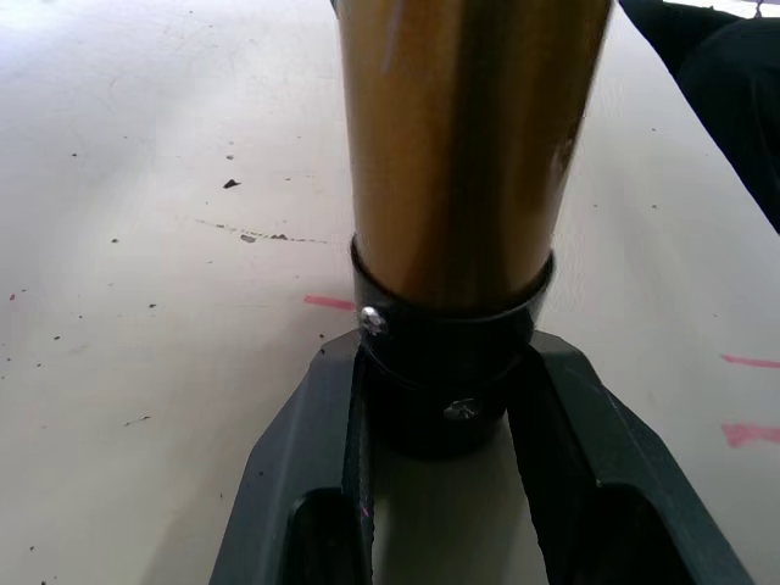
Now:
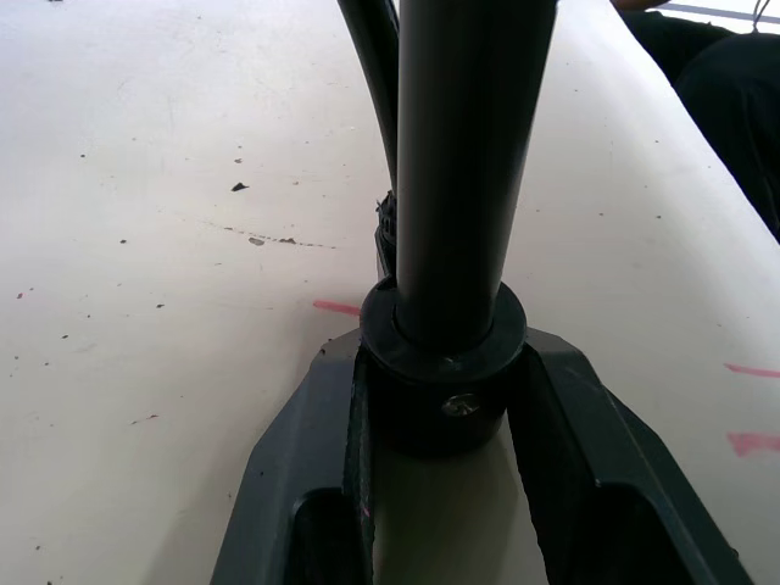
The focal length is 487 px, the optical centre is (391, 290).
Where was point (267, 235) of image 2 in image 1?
[259, 232]
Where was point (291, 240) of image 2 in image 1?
[283, 236]
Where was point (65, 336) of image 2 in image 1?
[57, 338]
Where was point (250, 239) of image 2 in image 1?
[242, 236]
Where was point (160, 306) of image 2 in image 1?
[152, 306]
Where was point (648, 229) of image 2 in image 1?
[644, 219]
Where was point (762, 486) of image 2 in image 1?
[755, 479]
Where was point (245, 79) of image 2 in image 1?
[237, 74]
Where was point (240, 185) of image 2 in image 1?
[232, 182]
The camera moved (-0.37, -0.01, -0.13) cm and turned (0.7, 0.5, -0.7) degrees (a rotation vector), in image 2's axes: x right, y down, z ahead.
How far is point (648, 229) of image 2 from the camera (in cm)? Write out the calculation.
Same point in image 1: (644, 219)
Lens distortion: small
Corrected for the turn = (644, 219) rotated by (-0.7, -0.5, 0.7) degrees = (639, 228)
Parallax in x = 639 − 648 = -9 px, too small to triangulate
Depth ≈ 15.0 cm
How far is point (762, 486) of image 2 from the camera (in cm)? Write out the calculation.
Same point in image 1: (755, 479)
Lens distortion: small
Corrected for the turn = (755, 479) rotated by (-0.7, -0.5, 0.7) degrees = (748, 489)
Parallax in x = 748 − 762 = -14 px
Pixels from centre = 748 − 391 = 357 px
Depth = (focal length × move right − pixels from centre × move ahead) ÷ parallax = (487 × (-0.37) − 357 × (-0.13)) ÷ (-14) = (-180.19 − (-46.41)) ÷ (-14) = -133.78 ÷ (-14) = 9.6 cm
